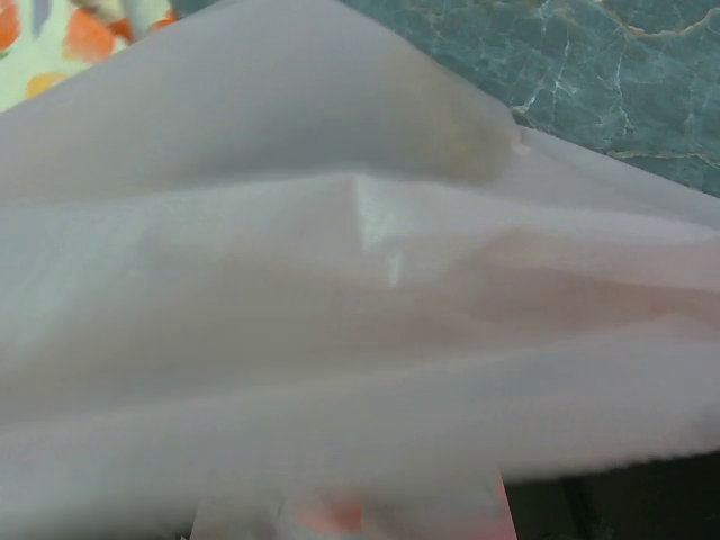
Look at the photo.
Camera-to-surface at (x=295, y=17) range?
22.7 cm
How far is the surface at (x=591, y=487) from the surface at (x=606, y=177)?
18.8 cm
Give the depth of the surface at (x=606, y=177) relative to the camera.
21.9 cm
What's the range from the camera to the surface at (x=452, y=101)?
22.5 cm
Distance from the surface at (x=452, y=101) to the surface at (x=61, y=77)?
19.5 cm
